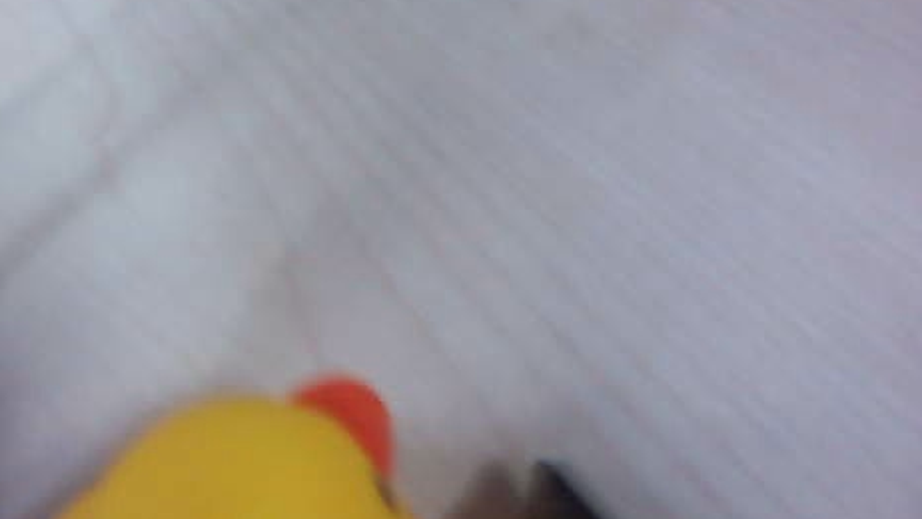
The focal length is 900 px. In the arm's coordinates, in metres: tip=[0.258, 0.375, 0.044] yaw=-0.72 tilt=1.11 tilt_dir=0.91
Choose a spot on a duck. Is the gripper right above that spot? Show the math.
Duck: pixel (250, 498)
Spot straight below the gripper: (243, 480)
Offset right in the image ≈ 0.004 m
Offset up in the image ≈ -0.005 m
Image right, in the arm's axes = (cos(yaw), sin(yaw)) = (cos(-0.72), sin(-0.72)) = (0.752, -0.659)
Image up, in the arm's axes = (-sin(yaw), cos(yaw)) = (0.659, 0.752)
Move = offset right * image right + offset up * image up = 0.004 * (0.752, -0.659) + (-0.005) * (0.659, 0.752) = (0.000, -0.006) m
Goal = tip + move = (0.258, 0.375) + (0.000, -0.006) = (0.258, 0.369) m
Length of the move = sqrt(0.000^2 + (-0.006)^2) = 0.006 m
Lined up (within 0.02 m)? 0.006 < 0.02, so yes
